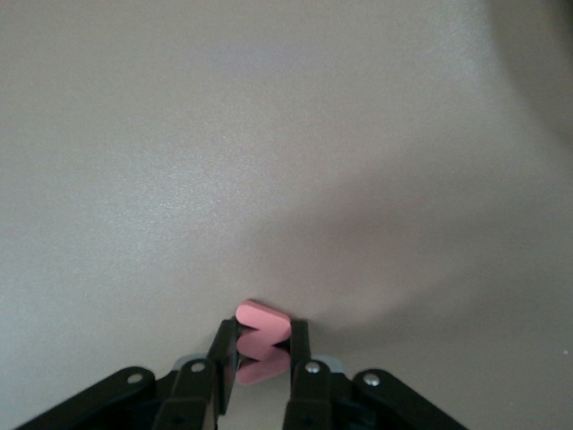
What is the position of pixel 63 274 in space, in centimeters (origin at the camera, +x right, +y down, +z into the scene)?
(-11.1, 2.9, 16.9)

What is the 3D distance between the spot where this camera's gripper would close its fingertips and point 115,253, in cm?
8.4

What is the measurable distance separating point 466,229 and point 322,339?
80 mm

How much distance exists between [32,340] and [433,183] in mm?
208

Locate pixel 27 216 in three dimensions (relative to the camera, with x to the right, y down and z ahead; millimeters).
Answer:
(-130, 0, 170)

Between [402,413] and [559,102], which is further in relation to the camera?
[559,102]

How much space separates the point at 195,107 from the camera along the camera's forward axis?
15.9 centimetres

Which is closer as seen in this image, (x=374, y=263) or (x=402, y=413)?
(x=402, y=413)

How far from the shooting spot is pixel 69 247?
0.552 ft

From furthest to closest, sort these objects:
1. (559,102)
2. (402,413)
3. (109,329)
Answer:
(109,329)
(559,102)
(402,413)

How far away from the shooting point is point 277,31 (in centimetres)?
15.4

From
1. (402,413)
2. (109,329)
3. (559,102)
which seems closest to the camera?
(402,413)

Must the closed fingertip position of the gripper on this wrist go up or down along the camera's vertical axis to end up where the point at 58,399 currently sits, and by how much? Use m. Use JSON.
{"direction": "down", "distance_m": 0.033}

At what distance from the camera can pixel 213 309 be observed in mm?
162

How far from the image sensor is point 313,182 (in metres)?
0.15

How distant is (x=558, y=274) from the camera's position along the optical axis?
0.479 ft

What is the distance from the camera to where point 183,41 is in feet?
0.52

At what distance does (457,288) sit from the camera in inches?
5.93

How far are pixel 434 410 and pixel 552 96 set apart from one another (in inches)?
5.26

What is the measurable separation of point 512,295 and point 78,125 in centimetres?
21.3

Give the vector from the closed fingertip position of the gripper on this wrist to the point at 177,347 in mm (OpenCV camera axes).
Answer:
(-42, 3, 1)

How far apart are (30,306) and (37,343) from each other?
1.9 centimetres

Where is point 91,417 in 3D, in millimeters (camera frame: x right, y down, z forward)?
(-54, 55, 94)

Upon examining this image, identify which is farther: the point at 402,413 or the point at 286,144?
the point at 286,144

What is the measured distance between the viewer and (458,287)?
0.494 ft

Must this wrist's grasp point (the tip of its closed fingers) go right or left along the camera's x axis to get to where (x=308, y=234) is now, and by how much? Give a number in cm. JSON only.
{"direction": "right", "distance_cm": 2.0}

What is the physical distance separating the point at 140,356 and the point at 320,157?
0.13 m
